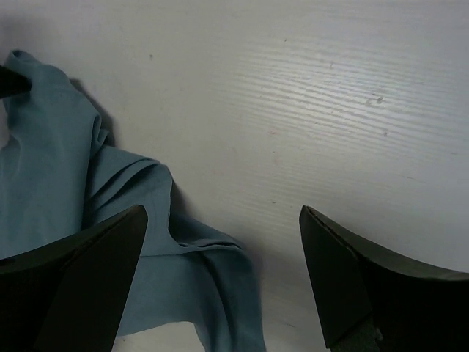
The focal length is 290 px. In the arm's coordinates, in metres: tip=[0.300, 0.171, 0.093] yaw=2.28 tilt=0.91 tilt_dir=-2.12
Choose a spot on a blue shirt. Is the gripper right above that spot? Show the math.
Blue shirt: at (184, 272)
Where the gripper would land: (263, 198)
Error right in the picture ≈ -0.052 m
Error up in the picture ≈ -0.054 m
Picture right, in the arm's axes = (cos(yaw), sin(yaw)) = (cos(2.28), sin(2.28)) = (-0.651, 0.759)
Picture up, in the arm's axes = (-sin(yaw), cos(yaw)) = (-0.759, -0.651)
Move = error right · picture right + error up · picture up = -0.052 · (-0.651, 0.759) + (-0.054) · (-0.759, -0.651) = (0.075, -0.004) m
Target = tip + move = (0.300, 0.171) + (0.075, -0.004) = (0.375, 0.167) m
Length of the move = √(0.075² + (-0.004)²) = 0.075 m
Lined up (within 0.02 m)? 0.075 ≥ 0.02, so no
